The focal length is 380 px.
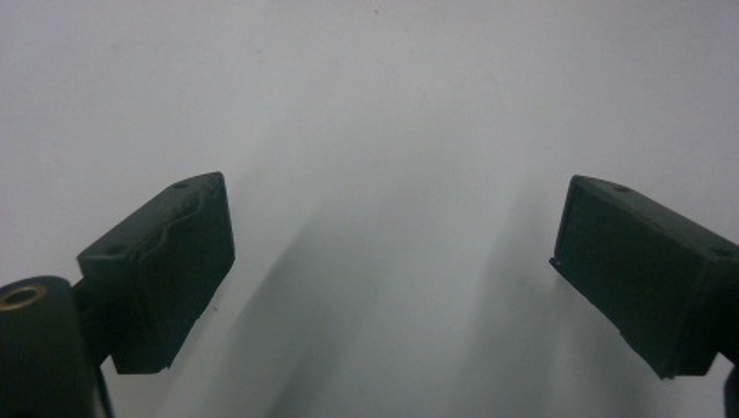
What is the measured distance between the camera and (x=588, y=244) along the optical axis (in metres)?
0.083

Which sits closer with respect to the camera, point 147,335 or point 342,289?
point 147,335

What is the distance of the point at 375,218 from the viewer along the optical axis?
11.5 cm

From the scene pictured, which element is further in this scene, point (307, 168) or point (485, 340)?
point (307, 168)

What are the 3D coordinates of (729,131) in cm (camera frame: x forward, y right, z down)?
(12.5, 12.1, -2.6)

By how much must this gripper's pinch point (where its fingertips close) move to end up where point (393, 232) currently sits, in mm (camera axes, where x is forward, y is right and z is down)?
(1, -3, 1)

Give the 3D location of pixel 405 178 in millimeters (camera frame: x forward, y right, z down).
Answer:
(121, 12, -10)

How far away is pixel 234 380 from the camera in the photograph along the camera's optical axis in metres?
0.096

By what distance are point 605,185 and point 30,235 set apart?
161 mm

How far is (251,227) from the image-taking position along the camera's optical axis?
0.378ft

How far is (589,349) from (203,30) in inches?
7.02

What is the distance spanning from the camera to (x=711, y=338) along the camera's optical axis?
64mm

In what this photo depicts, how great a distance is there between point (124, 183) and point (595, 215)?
137 mm

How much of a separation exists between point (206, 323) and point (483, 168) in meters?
0.095

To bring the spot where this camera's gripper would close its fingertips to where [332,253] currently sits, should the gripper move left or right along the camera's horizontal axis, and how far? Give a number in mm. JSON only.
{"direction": "left", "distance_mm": 21}

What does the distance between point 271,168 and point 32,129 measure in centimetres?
9.1

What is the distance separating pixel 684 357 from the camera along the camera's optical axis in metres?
0.066

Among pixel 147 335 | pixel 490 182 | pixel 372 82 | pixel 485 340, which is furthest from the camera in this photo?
pixel 372 82

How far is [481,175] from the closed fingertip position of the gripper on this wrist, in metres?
0.032

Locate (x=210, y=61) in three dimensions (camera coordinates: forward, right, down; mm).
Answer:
(148, -62, -58)

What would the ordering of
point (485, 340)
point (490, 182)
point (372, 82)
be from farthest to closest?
point (372, 82), point (490, 182), point (485, 340)

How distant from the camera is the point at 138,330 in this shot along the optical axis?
61 mm

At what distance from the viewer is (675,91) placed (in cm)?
13.4

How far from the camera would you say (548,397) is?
9.2 cm

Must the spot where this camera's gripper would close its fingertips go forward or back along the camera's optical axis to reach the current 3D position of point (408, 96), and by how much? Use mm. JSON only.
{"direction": "forward", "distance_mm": 24}

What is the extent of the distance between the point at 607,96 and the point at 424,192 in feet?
0.256

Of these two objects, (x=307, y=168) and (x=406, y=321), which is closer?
(x=406, y=321)
